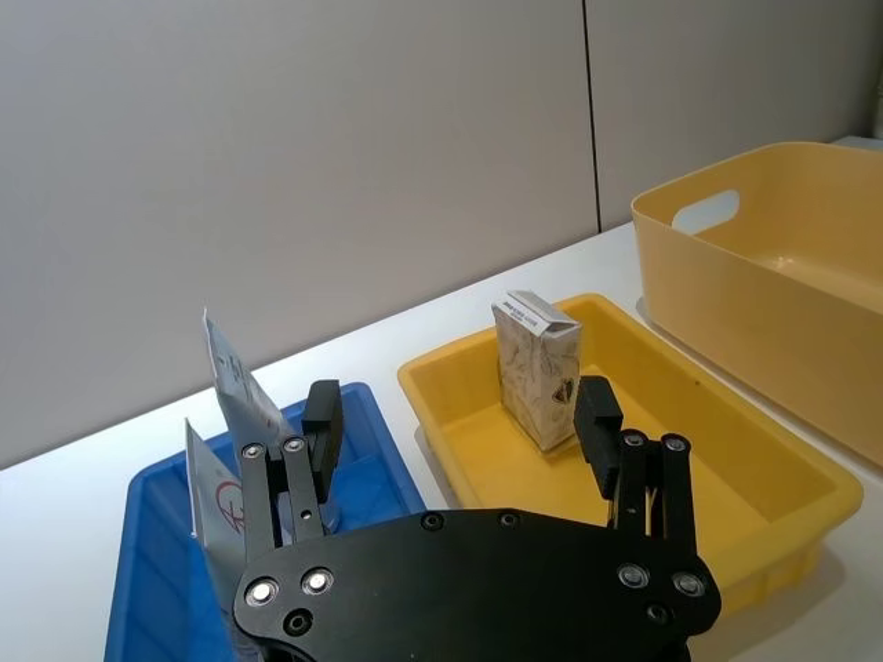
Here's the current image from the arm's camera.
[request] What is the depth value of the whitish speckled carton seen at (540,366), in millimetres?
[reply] 383
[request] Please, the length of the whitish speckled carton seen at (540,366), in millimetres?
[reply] 122
